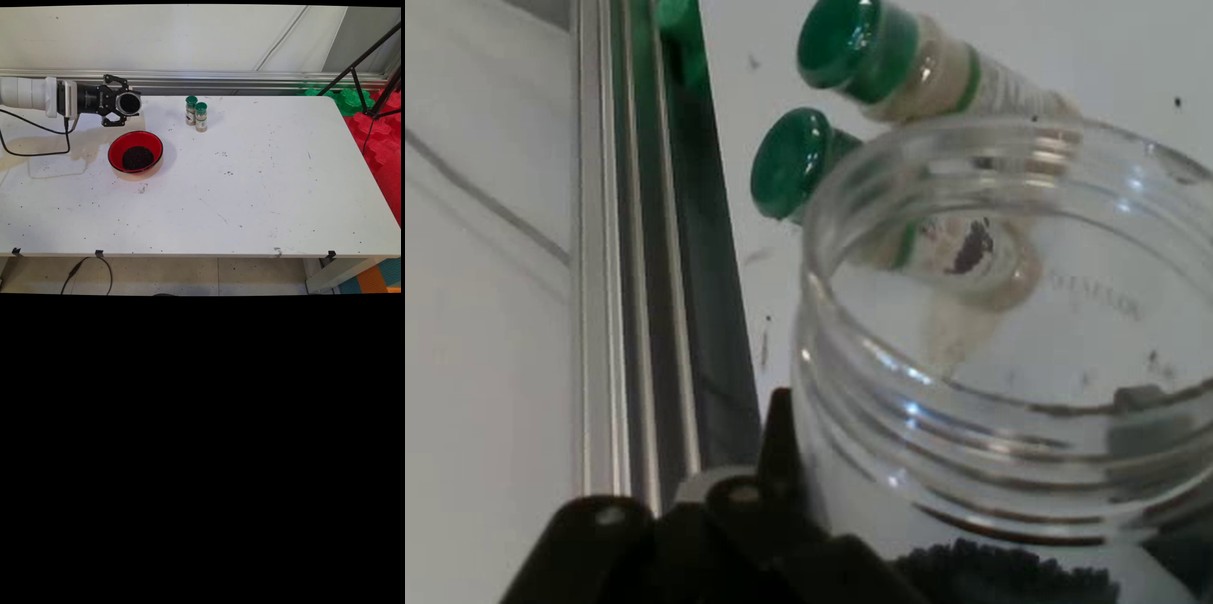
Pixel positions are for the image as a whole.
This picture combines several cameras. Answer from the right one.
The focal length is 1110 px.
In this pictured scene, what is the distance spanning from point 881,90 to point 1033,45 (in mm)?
109

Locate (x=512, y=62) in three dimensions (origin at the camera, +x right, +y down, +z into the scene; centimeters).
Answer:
(-24.5, -20.0, 90.9)

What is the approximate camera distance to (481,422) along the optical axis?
2.228ft

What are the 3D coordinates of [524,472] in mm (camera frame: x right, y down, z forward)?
(-172, 103, 676)

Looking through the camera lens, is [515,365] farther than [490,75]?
No

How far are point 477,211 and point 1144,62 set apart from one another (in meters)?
0.530

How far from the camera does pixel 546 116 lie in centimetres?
89.5

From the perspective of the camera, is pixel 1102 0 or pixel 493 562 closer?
pixel 1102 0

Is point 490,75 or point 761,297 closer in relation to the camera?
point 761,297

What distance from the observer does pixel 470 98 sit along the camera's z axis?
2.790 ft

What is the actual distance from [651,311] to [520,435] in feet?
0.363

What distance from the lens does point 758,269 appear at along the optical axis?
21.61 inches

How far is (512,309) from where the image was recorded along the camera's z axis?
0.752m

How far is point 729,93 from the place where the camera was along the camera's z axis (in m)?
0.635

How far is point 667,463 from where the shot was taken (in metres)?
0.631

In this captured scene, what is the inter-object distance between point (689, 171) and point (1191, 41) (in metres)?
0.527

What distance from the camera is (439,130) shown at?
80.8 centimetres

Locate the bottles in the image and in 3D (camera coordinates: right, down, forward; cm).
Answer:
[879,80], at (2.2, -7.0, 35.1)

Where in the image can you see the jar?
(1035,377)
